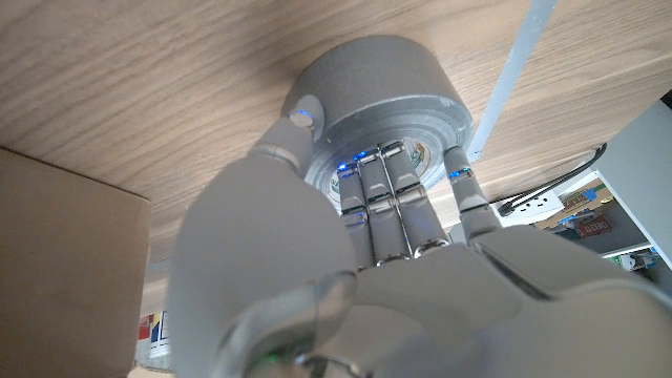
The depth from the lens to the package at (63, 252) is 15.5 centimetres.
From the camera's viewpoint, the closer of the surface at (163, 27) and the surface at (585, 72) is the surface at (163, 27).
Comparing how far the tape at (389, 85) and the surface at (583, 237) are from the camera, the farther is the surface at (583, 237).
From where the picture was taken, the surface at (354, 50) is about 13.1 centimetres away.
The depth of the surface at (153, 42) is 11.9 centimetres.
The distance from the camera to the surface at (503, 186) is 40.3 centimetres.
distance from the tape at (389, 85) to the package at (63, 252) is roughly 22.9 centimetres
